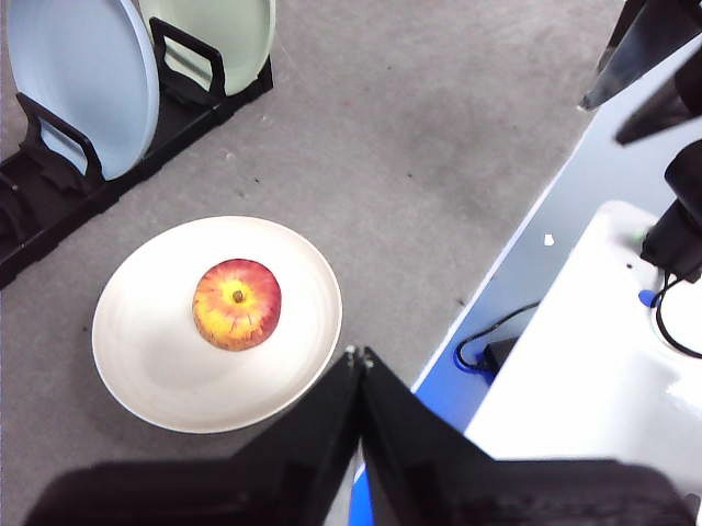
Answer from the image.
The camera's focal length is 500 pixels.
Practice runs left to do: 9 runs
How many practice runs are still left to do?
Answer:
9 runs
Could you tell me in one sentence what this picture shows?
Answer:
A red and yellow apple sits on a white plate on a grey surface, with a black rack holding a light blue plate and a pale green plate nearby and dark gripper parts at the edge.
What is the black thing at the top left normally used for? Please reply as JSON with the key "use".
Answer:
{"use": "holding plates upright"}
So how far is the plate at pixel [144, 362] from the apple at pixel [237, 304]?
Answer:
95mm
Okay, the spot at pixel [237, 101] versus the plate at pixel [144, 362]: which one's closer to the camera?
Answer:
The plate at pixel [144, 362]
